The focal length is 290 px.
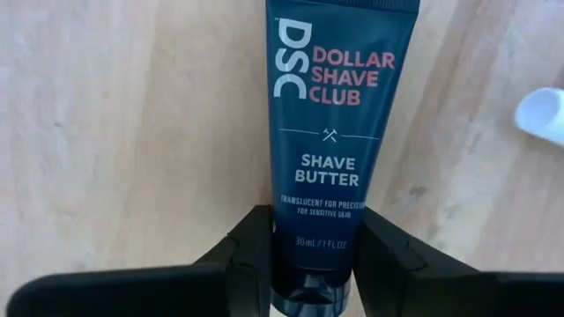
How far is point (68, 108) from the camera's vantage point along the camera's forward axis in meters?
0.096

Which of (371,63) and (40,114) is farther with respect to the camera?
(40,114)

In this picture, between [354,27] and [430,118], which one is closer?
[354,27]

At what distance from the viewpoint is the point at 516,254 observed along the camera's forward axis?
121 millimetres

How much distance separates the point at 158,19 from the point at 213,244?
83mm

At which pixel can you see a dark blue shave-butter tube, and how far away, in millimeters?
[322, 132], 71 millimeters

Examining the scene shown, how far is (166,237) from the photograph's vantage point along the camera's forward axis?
0.368 ft

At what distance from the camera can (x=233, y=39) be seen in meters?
0.092

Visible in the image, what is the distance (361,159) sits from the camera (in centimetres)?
7.2

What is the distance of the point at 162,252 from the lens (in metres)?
0.114

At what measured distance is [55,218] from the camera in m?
0.108

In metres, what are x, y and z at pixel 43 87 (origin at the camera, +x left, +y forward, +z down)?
(0.080, 0.094, -0.025)

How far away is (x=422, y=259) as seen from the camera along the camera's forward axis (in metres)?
0.063

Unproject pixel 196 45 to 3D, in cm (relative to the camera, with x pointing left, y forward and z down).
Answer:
(2.8, 9.2, -3.8)

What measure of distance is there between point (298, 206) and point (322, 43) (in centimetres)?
4.1

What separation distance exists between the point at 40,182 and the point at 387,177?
0.423 ft

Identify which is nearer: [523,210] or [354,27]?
[354,27]
